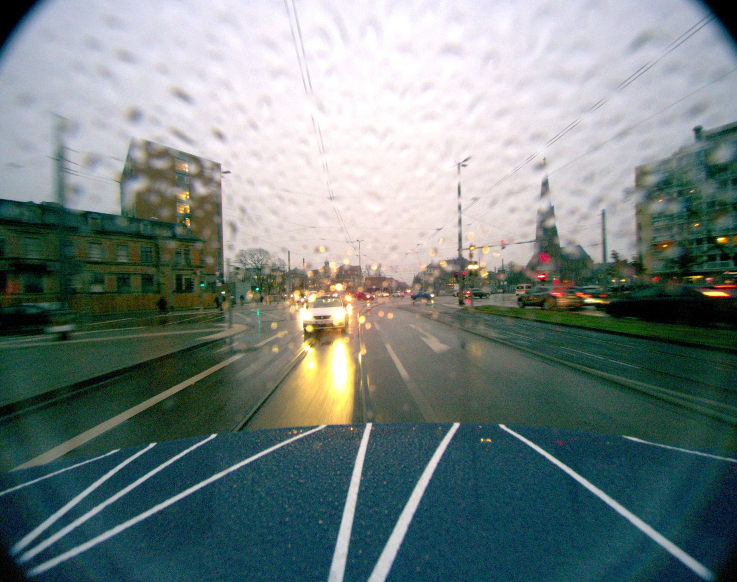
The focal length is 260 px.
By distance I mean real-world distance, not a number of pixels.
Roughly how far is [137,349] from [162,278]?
39771 millimetres

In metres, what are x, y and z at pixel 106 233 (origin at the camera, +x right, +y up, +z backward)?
(-36.37, 8.32, -35.71)

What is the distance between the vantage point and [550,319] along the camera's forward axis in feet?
39.0

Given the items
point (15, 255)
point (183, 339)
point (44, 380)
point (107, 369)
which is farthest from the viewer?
point (15, 255)

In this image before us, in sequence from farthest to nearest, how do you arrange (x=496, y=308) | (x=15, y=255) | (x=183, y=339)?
1. (x=15, y=255)
2. (x=496, y=308)
3. (x=183, y=339)

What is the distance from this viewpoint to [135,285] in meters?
38.1

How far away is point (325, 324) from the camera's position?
10.0 metres

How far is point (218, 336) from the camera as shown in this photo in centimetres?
1105

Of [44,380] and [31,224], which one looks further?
[31,224]

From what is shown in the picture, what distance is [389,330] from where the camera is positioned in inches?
433

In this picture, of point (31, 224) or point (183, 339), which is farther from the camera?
point (31, 224)

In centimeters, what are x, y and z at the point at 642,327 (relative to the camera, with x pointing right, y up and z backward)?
(947, -116, -900)

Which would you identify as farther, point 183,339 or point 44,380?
point 183,339

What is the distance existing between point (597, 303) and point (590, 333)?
1119 cm

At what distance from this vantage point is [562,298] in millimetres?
14797

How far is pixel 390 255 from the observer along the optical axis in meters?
28.7

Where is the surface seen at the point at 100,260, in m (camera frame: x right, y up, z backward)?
(-37.12, 4.65, -35.70)

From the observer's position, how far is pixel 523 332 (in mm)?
9341

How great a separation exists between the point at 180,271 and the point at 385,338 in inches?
1767

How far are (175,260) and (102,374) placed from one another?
43615mm

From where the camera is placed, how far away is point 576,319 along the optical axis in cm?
1152

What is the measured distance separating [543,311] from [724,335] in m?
7.51

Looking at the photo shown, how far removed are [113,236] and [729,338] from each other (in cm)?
5520
